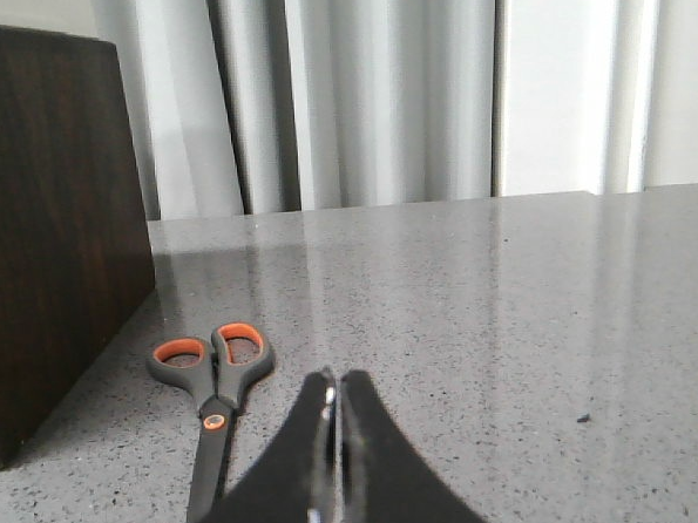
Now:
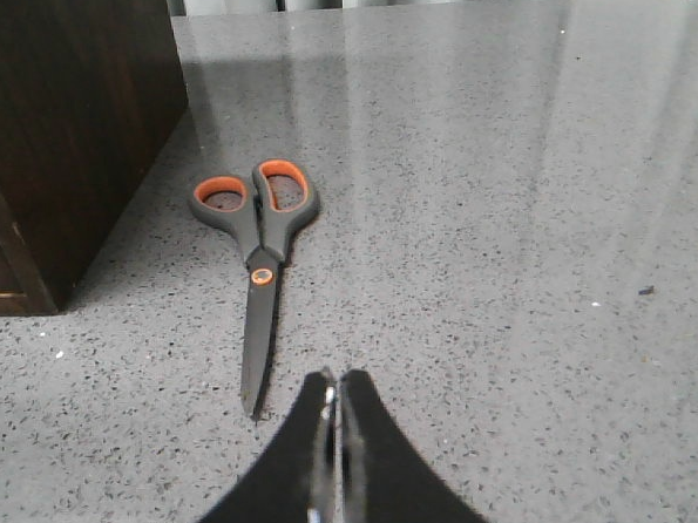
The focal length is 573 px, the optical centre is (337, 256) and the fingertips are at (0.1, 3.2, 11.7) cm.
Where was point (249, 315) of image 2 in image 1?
[198, 458]
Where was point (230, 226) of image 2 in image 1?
[186, 381]
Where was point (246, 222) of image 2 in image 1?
[202, 375]
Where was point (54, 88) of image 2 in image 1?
[31, 253]
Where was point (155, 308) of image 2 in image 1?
[103, 460]
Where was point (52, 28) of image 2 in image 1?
[37, 205]
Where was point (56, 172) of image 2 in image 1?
[21, 328]
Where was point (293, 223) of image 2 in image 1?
[248, 374]
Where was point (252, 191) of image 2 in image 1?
[210, 350]
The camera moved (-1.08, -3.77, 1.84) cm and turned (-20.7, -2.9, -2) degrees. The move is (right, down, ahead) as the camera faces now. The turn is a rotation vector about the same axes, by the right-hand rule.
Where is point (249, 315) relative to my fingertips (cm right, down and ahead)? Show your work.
In image 1: (198, 458)
Lens distortion: small
Without the rotation = (198, 458) rotated by (20.7, 2.9, 2) degrees = (232, 238)
Shift in y = 238 - 315 = -77 px
Pixels from centre = 238 - 256 = -18 px
Depth = (focal length × move down - pixels from centre × move ahead) / shift = (573 × (-3.77) - (-18) × 1.84) / (-77) = (-2160.21 - (-33.12)) / (-77) = -2127.09 / (-77) = 27.6 cm
Right of the camera = (x - centre x) × depth / focal length = (249 - 337) × 27.6 / 573 = -4.2 cm
Down from the camera = (y - centre y) × depth / focal length = (315 - 256) × 27.6 / 573 = 2.8 cm
Offset = (right, down, depth) - fingertips = (-4.2, 2.8, 27.6) - (0.1, 3.2, 11.7) = (-4.3, -0.4, 15.9) cm
Between the fingers? no
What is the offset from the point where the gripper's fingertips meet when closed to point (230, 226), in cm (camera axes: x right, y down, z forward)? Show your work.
In image 1: (186, 381)
Lens distortion: small
Without the rotation = (186, 381) rotated by (20.7, 2.9, 2) degrees = (218, 166)
Shift in y = 166 - 226 = -60 px
Pixels from centre = 166 - 256 = -90 px
Depth = (focal length × move down - pixels from centre × move ahead) / shift = (573 × (-3.77) - (-90) × 1.84) / (-60) = (-2160.21 - (-165.6)) / (-60) = -1994.61 / (-60) = 33.2 cm
Right of the camera = (x - centre x) × depth / focal length = (230 - 337) × 33.2 / 573 = -6.2 cm
Down from the camera = (y - centre y) × depth / focal length = (226 - 256) × 33.2 / 573 = -1.7 cm
Offset = (right, down, depth) - fingertips = (-6.2, -1.7, 33.2) - (0.1, 3.2, 11.7) = (-6.3, -4.9, 21.5) cm
Between the fingers? no
